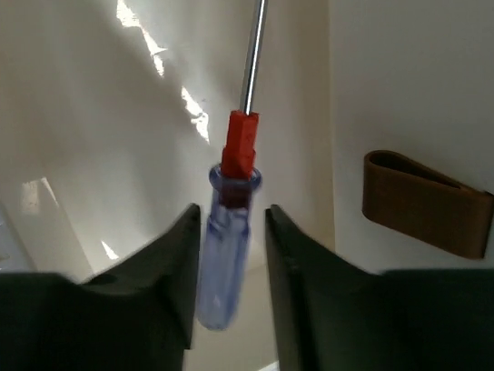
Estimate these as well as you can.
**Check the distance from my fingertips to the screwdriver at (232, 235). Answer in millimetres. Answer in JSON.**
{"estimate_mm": 27}

